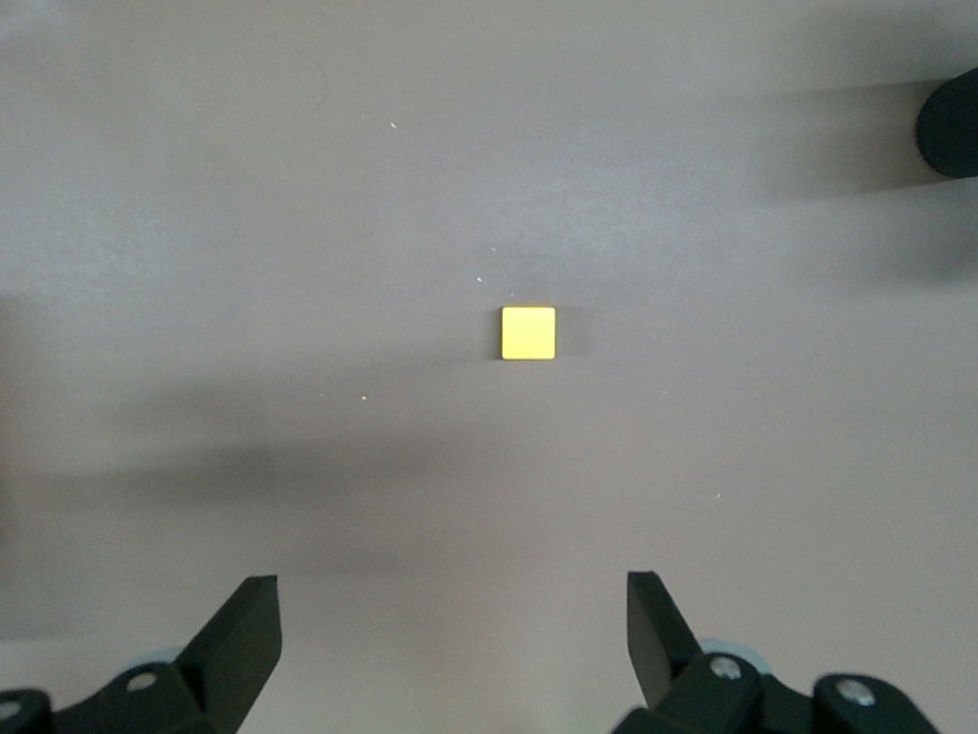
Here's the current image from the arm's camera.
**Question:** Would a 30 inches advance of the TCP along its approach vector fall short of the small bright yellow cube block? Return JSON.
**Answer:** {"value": false}

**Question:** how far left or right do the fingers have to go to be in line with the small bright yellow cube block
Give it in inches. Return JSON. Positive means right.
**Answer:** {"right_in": 1.9}

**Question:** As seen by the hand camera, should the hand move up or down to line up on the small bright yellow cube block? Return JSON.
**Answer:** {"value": "up"}

